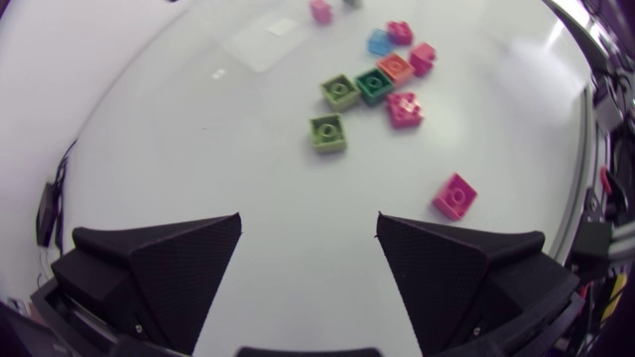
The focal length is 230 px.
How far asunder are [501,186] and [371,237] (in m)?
0.157

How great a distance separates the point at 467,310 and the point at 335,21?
37.1 cm

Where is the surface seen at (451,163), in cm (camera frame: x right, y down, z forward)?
(14.8, 0.1, 19.8)

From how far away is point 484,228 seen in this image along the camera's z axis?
0.548 ft

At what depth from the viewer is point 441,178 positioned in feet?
0.642

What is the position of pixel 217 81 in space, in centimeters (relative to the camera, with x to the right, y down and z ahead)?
(-13.6, -12.0, 30.5)

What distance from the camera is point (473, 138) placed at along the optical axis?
7.89 inches

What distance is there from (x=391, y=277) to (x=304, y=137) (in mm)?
167

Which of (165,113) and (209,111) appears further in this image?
(165,113)

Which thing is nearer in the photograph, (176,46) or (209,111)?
(209,111)

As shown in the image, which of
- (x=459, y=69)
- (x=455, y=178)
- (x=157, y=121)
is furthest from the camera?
(x=157, y=121)

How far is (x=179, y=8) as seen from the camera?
17.52 inches

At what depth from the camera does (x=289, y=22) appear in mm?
322

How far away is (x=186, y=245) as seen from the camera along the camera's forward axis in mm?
60

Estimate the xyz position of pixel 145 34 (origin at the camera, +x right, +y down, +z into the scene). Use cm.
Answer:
(-45.1, -35.4, 42.5)

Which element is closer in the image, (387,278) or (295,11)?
(387,278)

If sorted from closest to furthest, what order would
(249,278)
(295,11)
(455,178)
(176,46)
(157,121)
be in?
(455,178) → (249,278) → (157,121) → (295,11) → (176,46)

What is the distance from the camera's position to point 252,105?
0.272 metres

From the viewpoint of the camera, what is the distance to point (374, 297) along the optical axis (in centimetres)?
17.1

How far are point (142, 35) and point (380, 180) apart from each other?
0.678 m

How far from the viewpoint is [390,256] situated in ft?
0.294

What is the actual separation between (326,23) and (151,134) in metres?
0.334

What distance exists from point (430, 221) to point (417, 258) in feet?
0.457
